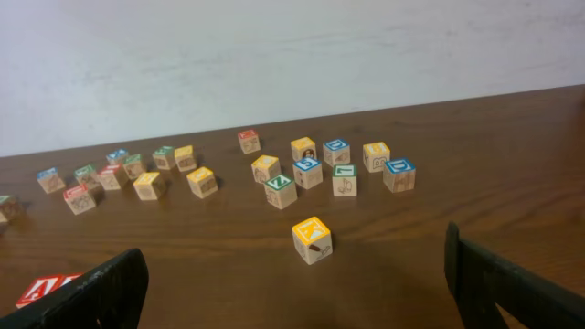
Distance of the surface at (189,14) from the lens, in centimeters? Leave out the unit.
53.0
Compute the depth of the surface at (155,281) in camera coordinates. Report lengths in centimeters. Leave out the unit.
31.5
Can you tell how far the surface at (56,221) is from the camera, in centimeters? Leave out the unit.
43.4
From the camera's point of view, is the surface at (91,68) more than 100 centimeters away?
no
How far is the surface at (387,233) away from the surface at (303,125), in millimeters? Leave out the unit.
323
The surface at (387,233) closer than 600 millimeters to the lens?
yes
